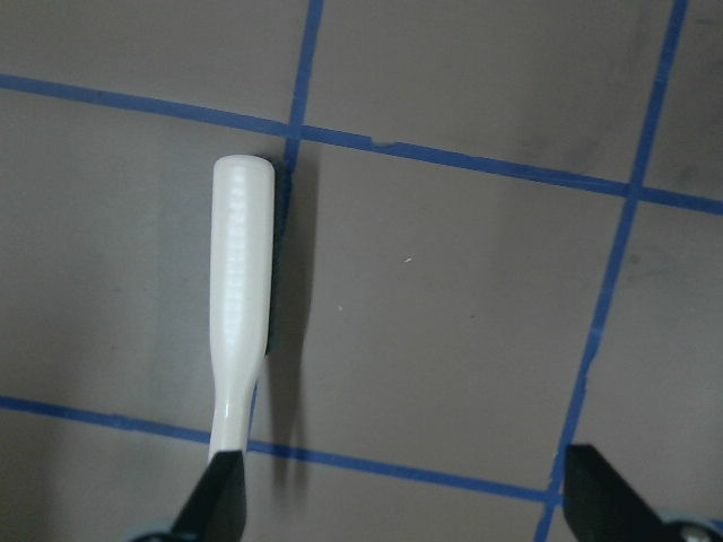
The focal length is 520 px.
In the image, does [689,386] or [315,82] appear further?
[689,386]

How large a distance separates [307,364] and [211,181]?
0.151 m

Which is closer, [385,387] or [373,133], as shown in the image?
[373,133]

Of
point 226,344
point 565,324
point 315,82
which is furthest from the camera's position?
point 565,324

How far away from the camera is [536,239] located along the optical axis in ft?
1.235

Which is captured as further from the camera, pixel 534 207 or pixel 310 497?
pixel 310 497

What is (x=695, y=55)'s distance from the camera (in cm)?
35.6

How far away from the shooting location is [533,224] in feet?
1.230

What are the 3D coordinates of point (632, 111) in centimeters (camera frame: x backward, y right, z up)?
(-36.2, 18.3, 10.9)

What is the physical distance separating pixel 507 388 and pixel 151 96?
333mm

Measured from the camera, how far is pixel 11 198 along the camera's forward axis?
1.237ft

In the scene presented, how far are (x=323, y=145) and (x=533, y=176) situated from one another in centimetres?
15.0

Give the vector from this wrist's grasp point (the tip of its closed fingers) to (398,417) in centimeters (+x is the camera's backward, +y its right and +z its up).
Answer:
(-23.8, 1.2, -5.4)

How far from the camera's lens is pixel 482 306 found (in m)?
0.384

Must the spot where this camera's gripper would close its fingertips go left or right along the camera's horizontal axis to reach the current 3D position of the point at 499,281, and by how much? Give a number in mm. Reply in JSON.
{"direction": "right", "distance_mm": 85}

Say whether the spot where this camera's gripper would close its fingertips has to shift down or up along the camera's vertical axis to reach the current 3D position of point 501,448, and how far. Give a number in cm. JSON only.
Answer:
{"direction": "down", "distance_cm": 7.9}

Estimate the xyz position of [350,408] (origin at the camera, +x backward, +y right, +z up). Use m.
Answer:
(-0.397, -0.013, -0.107)

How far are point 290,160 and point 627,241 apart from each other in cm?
24.8

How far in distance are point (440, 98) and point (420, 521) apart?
32.0 centimetres

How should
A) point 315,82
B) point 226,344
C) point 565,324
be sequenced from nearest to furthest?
point 226,344 → point 315,82 → point 565,324

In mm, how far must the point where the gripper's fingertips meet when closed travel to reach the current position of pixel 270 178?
208

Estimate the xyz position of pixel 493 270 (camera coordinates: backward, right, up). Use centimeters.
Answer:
(-38.0, 9.1, -0.2)

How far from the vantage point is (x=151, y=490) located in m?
0.409

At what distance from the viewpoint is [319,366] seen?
392 millimetres

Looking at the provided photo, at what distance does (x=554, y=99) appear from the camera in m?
0.362

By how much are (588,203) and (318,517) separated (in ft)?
1.029

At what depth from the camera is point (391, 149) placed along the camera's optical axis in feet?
1.207
